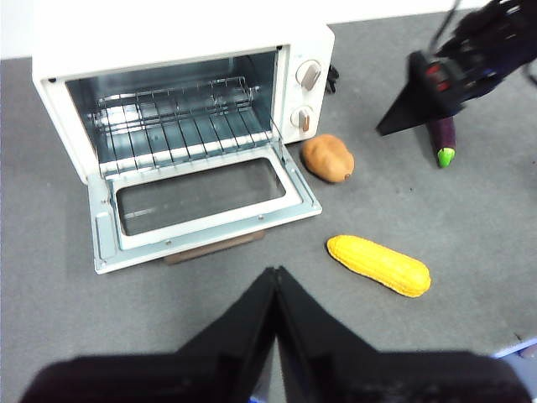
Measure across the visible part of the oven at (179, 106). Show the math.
True size ≈ 28.6 cm
Opposite edges: (172, 253), (184, 21)
Apparent size = √((184 - 172)² + (253 - 21)²) = 232 px
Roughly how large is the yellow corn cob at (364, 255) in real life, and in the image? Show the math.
True size ≈ 13.4 cm
Opposite edges: (329, 239), (428, 286)
Apparent size = √((428 - 329)² + (286 - 239)²) = 110 px
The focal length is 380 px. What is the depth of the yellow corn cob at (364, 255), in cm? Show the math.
Depth = focal length · true size / apparent size = 380 · 13.4 / 110 = 46.3 cm
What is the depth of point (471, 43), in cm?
38.6
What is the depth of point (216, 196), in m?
0.577
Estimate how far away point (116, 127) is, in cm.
59.4
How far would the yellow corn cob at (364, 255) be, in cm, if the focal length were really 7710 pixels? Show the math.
Depth = focal length · true size / apparent size = 7710 · 13.4 / 110 = 939.2 cm
